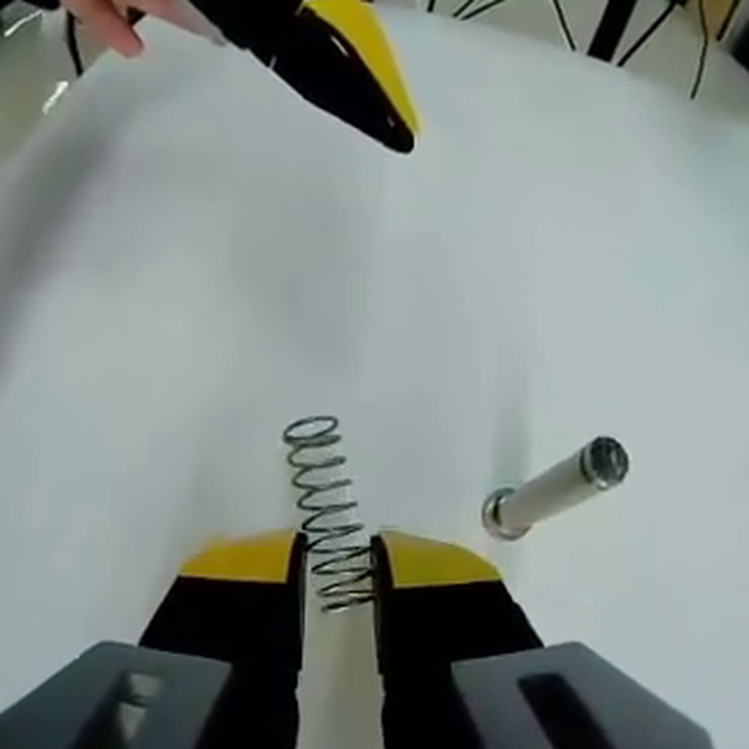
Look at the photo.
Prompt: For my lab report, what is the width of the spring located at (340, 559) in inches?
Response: 0.6 inches

